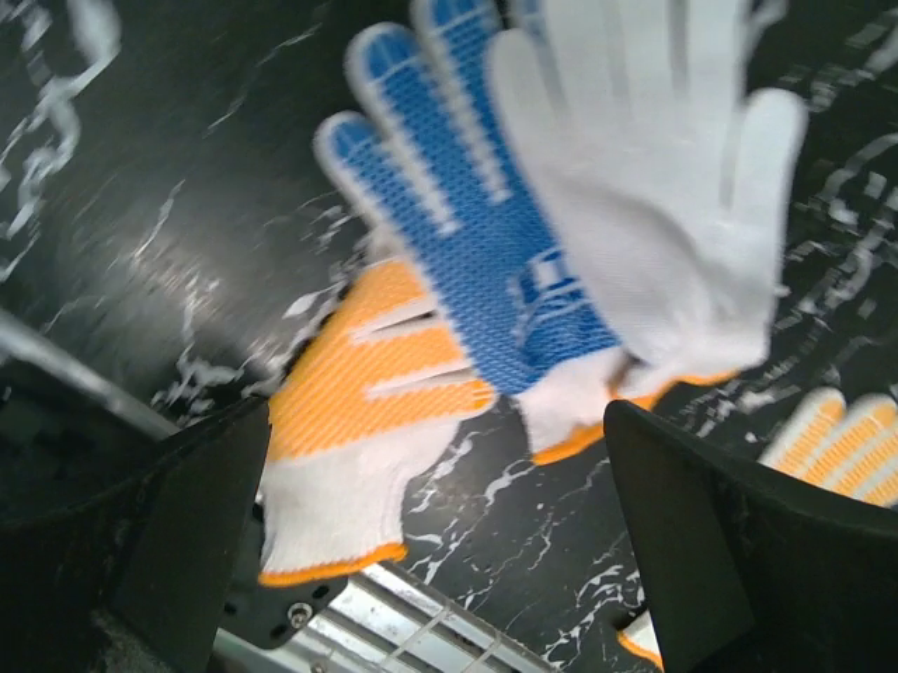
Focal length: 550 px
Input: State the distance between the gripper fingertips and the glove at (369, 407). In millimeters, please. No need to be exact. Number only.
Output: 108
